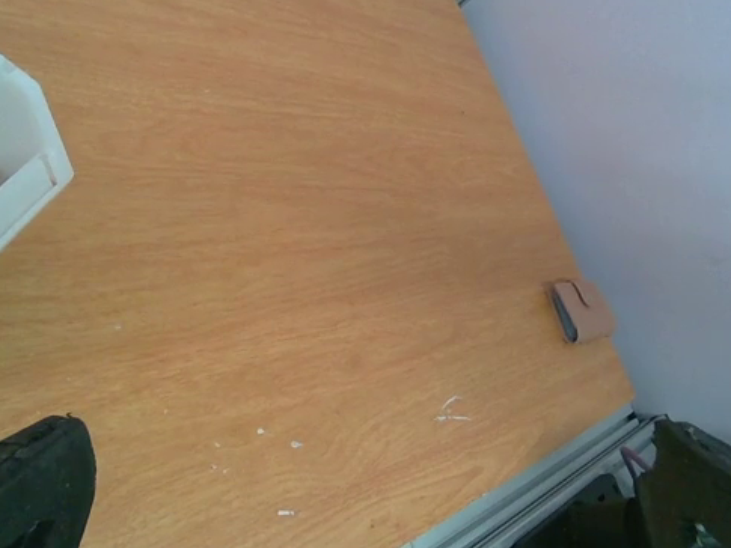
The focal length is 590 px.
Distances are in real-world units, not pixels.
<question>How far is pixel (535, 324) to pixel (599, 313)? Tell me briefly.</question>
<answer>12.6 centimeters or so.</answer>
<question>Are the camera and pixel (345, 217) more than 100 centimeters apart? True or false?</question>
<answer>false</answer>
<question>Determine whether pixel (538, 92) is positioned farther from the camera than pixel (535, 324). True or false?</question>
<answer>true</answer>
<question>Pixel (47, 496) vs pixel (207, 12): is the first one nearer the camera? True or false?</question>
<answer>true</answer>
<question>does pixel (339, 42) exceed 40 centimeters in distance from the camera
True or false?</question>
<answer>true</answer>
<question>Tell me the distance between pixel (345, 217) and pixel (47, 496). Tell me briefly.</question>
<answer>Roughly 47.3 centimeters in a straight line.</answer>
<question>what is distance of pixel (599, 313) to the camera
Tell me briefly.</question>
<answer>Close to 76.4 centimeters.</answer>
<question>Any idea how far pixel (339, 42) is from pixel (207, 12)? Answer in a sentence.</question>
<answer>I get 17.1 centimeters.</answer>
